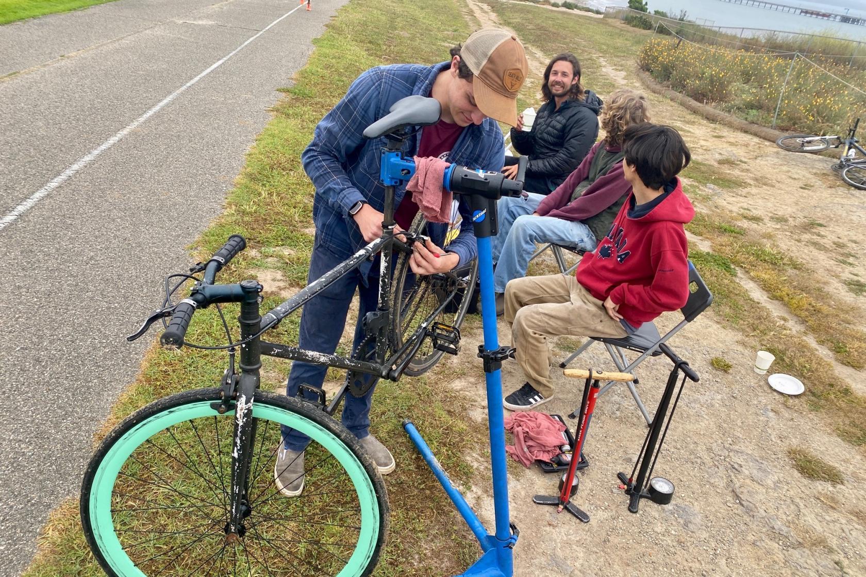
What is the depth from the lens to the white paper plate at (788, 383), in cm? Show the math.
Edge pixels: (767, 378), (804, 390)
True span across the line of sight ~ 30.2 cm
Apparent span = sqrt((804 - 767)**2 + (390 - 378)**2) = 39 px
Focal length ~ 550 px
Depth = focal length * true span / apparent span = 550 * 30.2 / 39 = 425.9 cm
